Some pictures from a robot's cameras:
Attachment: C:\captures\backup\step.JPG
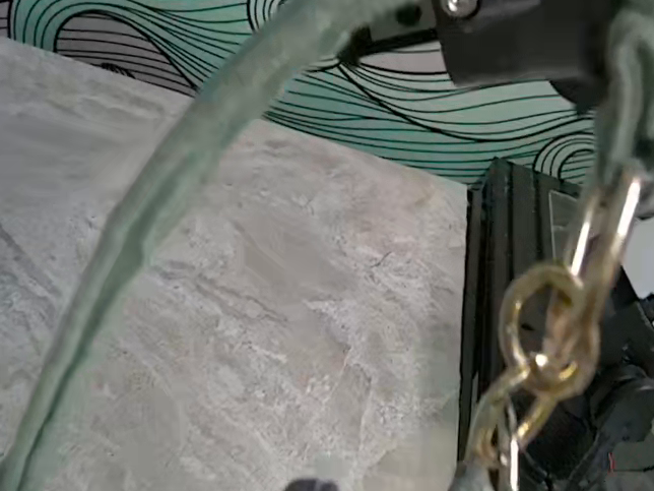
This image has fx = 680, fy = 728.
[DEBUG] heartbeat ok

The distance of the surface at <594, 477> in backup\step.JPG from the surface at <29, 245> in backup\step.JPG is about forty centimetres.
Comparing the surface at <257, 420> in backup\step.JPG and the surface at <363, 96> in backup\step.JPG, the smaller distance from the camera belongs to the surface at <257, 420> in backup\step.JPG.
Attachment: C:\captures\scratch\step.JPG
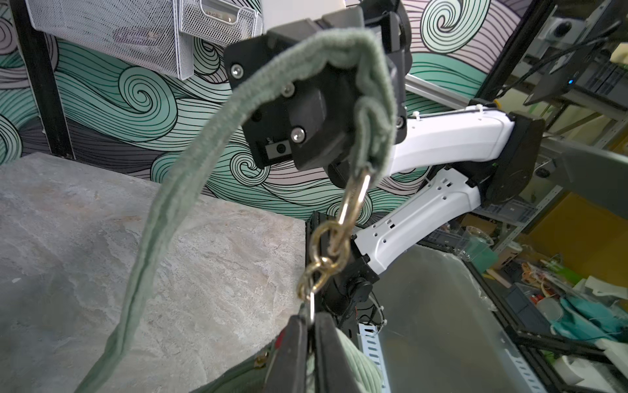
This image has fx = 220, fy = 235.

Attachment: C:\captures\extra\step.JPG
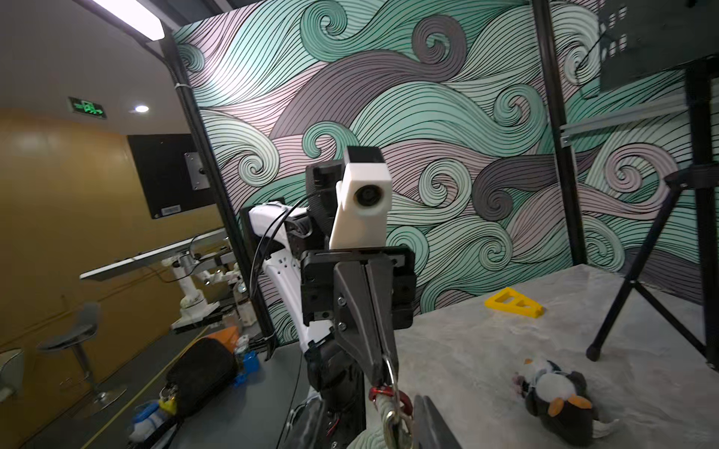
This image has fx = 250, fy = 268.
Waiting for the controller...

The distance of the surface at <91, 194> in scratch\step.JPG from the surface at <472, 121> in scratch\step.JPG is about seventy-five centimetres.
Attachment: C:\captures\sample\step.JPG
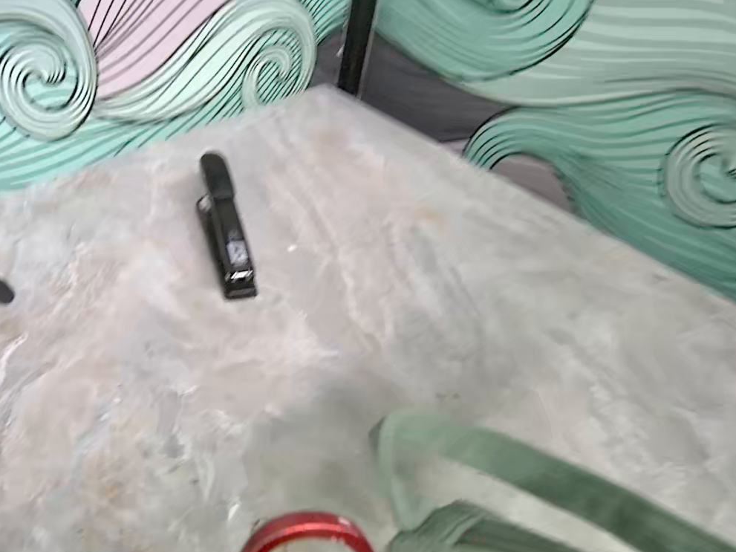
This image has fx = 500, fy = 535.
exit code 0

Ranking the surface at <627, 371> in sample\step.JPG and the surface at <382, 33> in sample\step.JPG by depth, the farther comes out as the surface at <382, 33> in sample\step.JPG.
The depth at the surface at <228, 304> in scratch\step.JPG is forty centimetres.
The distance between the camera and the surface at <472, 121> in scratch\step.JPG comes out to twenty-eight centimetres.
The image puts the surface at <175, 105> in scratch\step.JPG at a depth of fifty-seven centimetres.
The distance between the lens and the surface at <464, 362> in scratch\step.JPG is forty-five centimetres.
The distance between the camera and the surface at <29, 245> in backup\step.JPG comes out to fifty-two centimetres.
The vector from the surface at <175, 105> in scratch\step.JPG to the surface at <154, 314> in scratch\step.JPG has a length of forty-seven centimetres.
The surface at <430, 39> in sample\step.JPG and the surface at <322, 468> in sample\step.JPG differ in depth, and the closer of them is the surface at <322, 468> in sample\step.JPG.
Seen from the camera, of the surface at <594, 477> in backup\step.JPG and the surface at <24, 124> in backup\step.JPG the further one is the surface at <24, 124> in backup\step.JPG.
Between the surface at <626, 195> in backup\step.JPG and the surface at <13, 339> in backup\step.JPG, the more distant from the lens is the surface at <13, 339> in backup\step.JPG.
